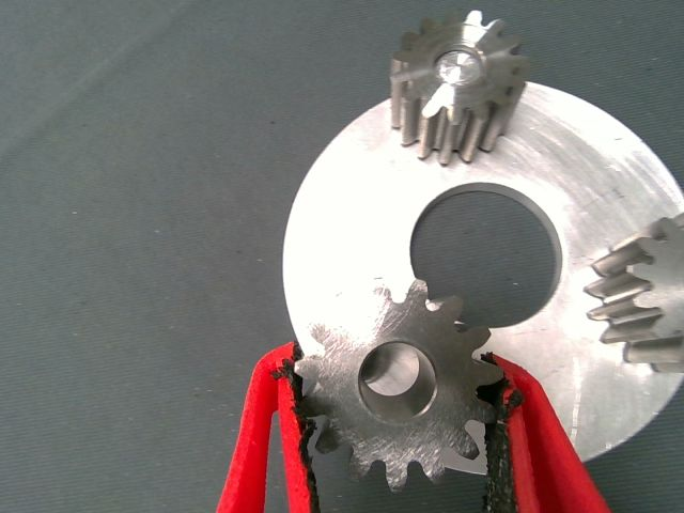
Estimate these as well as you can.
Given the spot at <125, 391> and the spot at <59, 65>, the farther one from the lens is the spot at <59, 65>.
Given the spot at <595, 340> and the spot at <234, 211>, the farther one from the lens is the spot at <234, 211>.
Given the spot at <405, 19> and the spot at <534, 151>, the farther one from the lens is the spot at <405, 19>.
The photo places the spot at <416, 117> at a depth of 0.138 m.
As the crow flies, the spot at <534, 151> to the spot at <59, 65> is 0.199 m.
